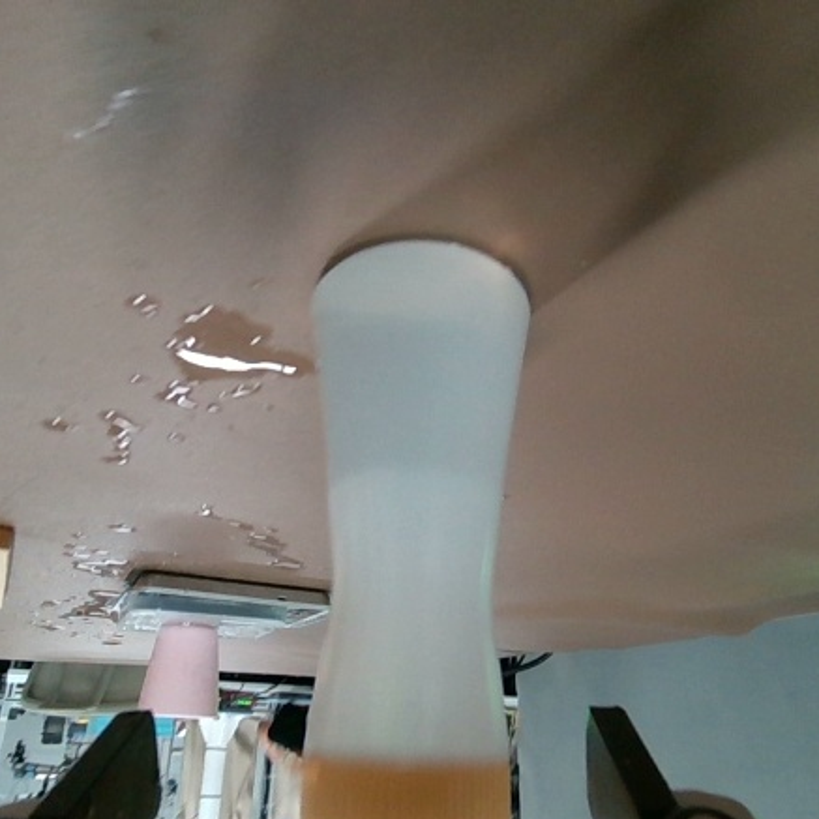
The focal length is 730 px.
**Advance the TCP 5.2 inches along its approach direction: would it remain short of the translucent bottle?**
no

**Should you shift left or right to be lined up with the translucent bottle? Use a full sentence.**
The side of the gripper that the translucent bottle is on is the right.

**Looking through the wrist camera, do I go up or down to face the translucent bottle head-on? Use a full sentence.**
Going by the hand-eye camera, the hand must shift toward the translucent bottle up.

